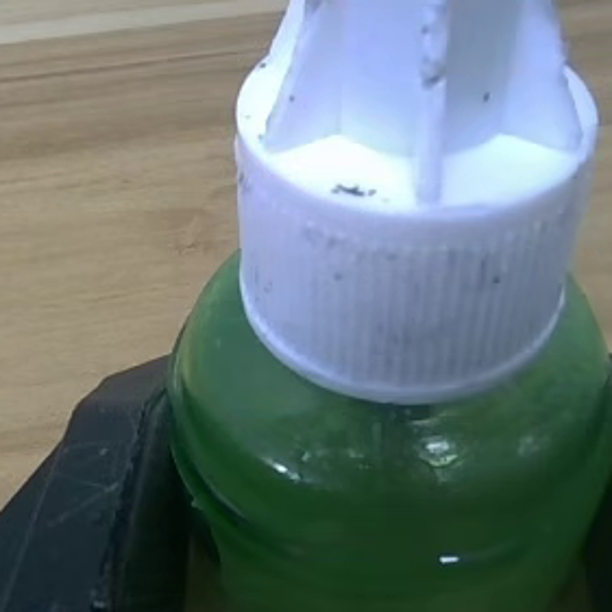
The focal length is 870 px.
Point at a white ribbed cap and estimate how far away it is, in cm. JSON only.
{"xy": [417, 142], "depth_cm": 5.7}
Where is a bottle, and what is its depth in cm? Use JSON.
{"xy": [390, 393], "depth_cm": 6.2}
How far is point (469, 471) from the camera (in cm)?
6.5
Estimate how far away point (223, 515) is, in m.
0.07
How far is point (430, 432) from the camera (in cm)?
6.4
